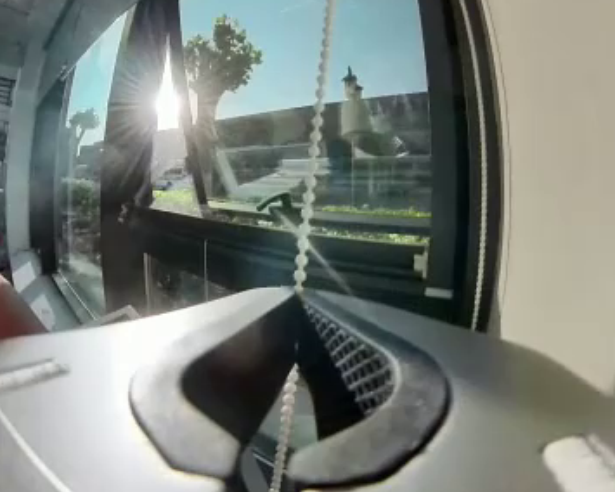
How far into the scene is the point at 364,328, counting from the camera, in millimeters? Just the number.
87
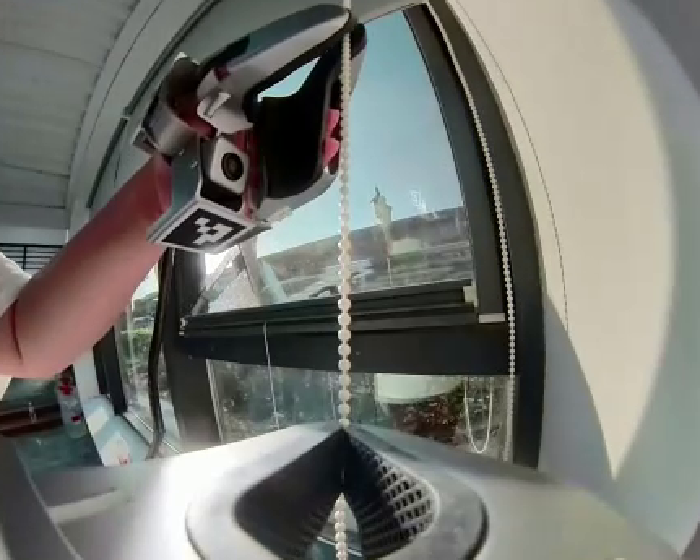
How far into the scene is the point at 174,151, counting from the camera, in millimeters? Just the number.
131
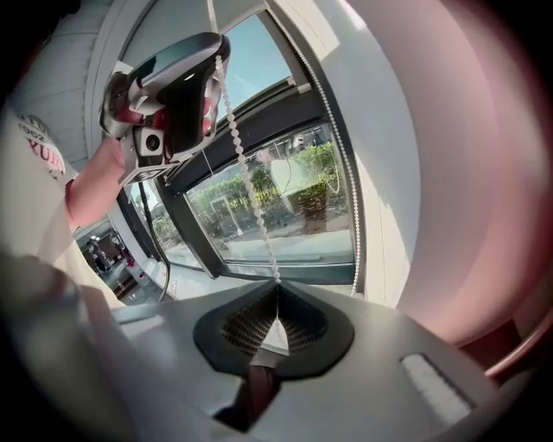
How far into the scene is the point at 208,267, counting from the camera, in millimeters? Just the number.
785
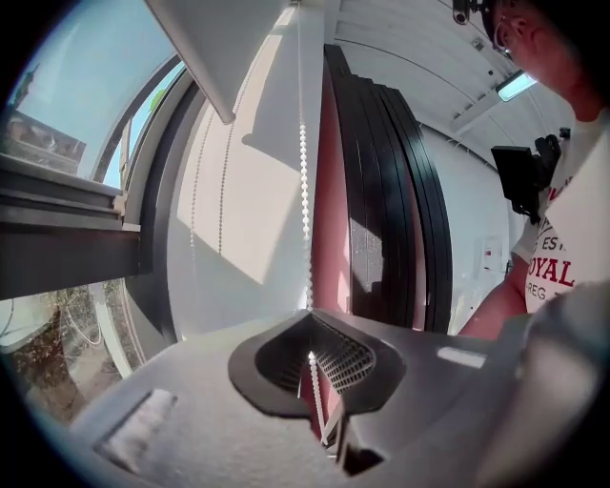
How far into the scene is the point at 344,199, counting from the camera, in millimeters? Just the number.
255
